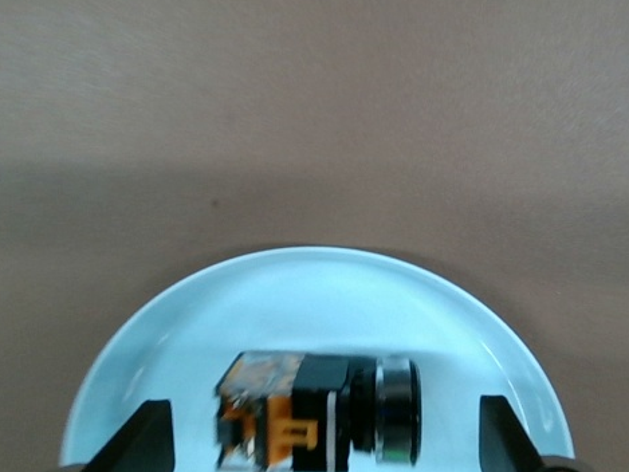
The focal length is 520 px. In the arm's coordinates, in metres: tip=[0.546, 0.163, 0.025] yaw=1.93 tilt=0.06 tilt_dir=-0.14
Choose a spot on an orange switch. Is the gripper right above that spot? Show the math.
Orange switch: at (317, 412)
Spot straight below the gripper: (329, 407)
Gap right in the image ≈ -0.004 m
Gap up in the image ≈ -0.002 m
Image right, in the arm's axes = (cos(yaw), sin(yaw)) = (cos(1.93), sin(1.93)) = (-0.352, 0.936)
Image up, in the arm's axes = (-sin(yaw), cos(yaw)) = (-0.936, -0.352)
Move = gap right · image right + gap up · image up = -0.004 · (-0.352, 0.936) + (-0.002) · (-0.936, -0.352) = (0.003, -0.003) m
Goal = tip + move = (0.546, 0.163) + (0.003, -0.003) = (0.549, 0.160) m
Length of the move = √(0.003² + (-0.003)²) = 0.004 m
Lined up (within 0.02 m)? 0.004 < 0.02, so yes
